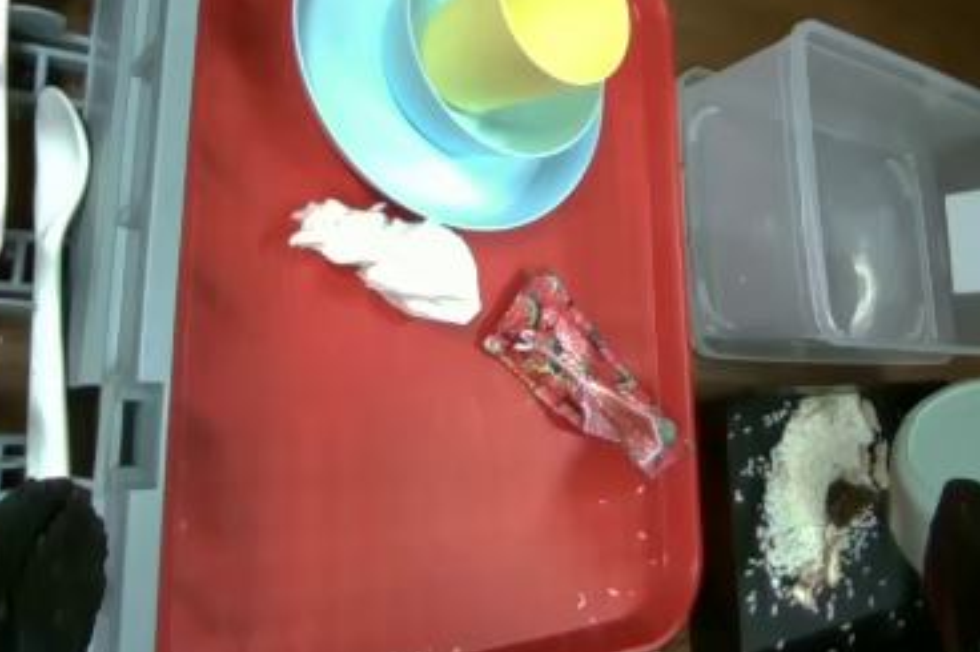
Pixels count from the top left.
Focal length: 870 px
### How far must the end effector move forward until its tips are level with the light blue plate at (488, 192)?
The approach depth from the fingertips to the light blue plate at (488, 192) is about 330 millimeters.

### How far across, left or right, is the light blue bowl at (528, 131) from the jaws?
Seen from the wrist camera, the light blue bowl at (528, 131) is offset from the fingertips by 6 millimeters to the right.

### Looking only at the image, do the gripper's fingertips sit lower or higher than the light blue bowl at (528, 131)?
In the image, the gripper's fingertips appear lower than the light blue bowl at (528, 131).

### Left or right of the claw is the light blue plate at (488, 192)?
To line up with the light blue plate at (488, 192), the gripper must shift left.

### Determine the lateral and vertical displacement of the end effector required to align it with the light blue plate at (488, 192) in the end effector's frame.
Aligning the claw with the light blue plate at (488, 192) in the tool frame takes 14 millimeters to the left and 110 millimeters down.

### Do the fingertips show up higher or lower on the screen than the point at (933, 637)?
The fingertips are higher in the 2D image.

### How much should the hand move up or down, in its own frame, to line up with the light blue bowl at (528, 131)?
The TCP, moving up or down in the end effector's frame to center on the light blue bowl at (528, 131), needs to go 75 millimeters down.

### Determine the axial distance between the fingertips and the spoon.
Only counting the approach direction, the spoon is forward of the fingertip plane by 214 millimeters.

